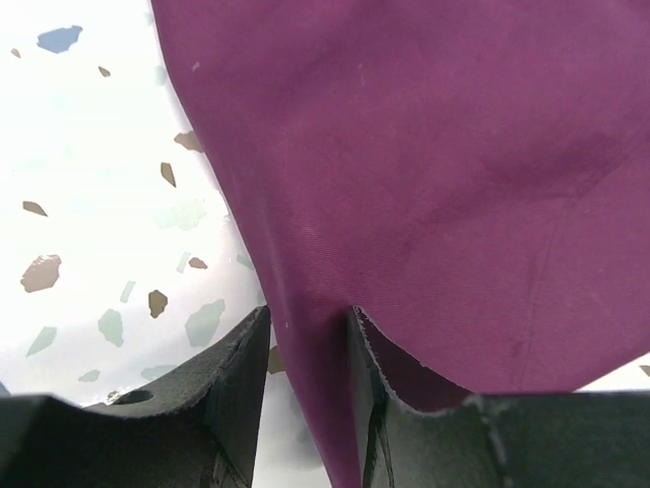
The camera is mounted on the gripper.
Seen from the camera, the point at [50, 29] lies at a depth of 17.4 cm.
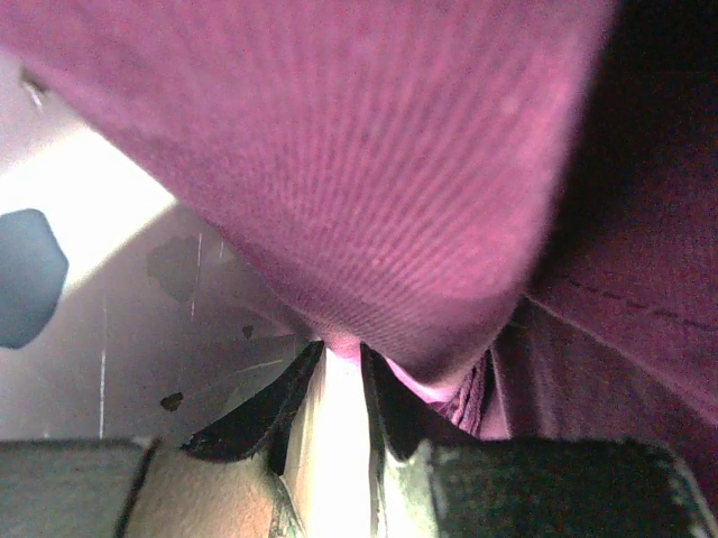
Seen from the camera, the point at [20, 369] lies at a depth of 5.1 cm.
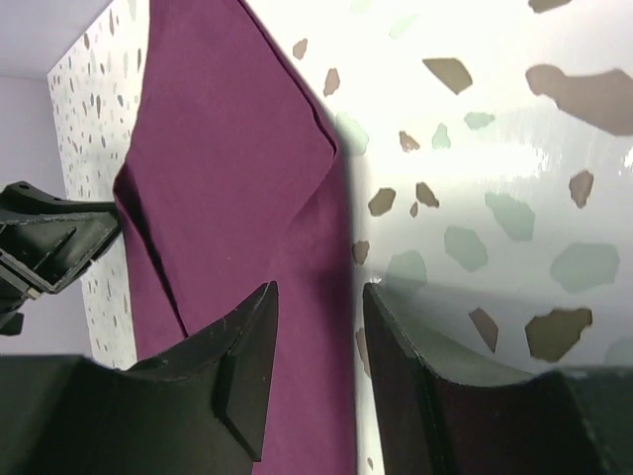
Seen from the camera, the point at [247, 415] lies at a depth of 9.0 cm.
